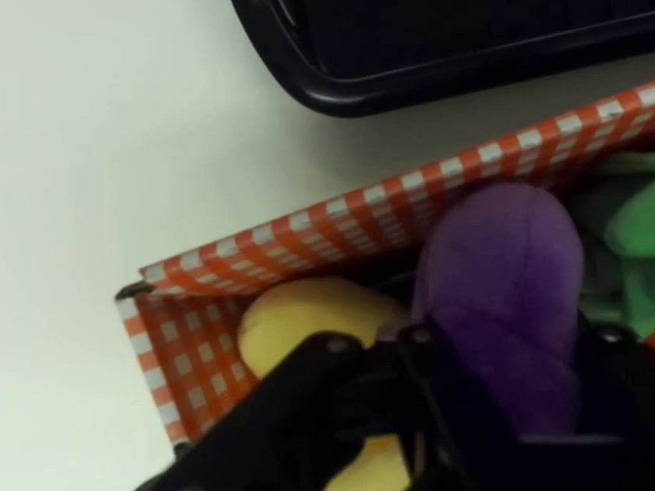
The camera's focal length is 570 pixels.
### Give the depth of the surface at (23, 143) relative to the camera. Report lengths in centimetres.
27 centimetres.

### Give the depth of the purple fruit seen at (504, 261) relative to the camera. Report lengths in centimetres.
13 centimetres.

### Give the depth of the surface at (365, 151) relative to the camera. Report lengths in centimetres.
25 centimetres.

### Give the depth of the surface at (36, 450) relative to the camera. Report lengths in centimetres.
28 centimetres.

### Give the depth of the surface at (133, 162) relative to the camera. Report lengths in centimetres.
27 centimetres.

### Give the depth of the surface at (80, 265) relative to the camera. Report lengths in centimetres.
27 centimetres.

